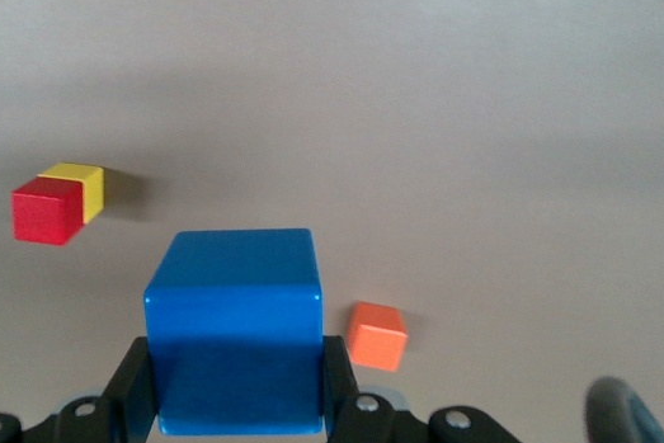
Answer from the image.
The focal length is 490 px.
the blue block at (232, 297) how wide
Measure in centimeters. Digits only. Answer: 4.8
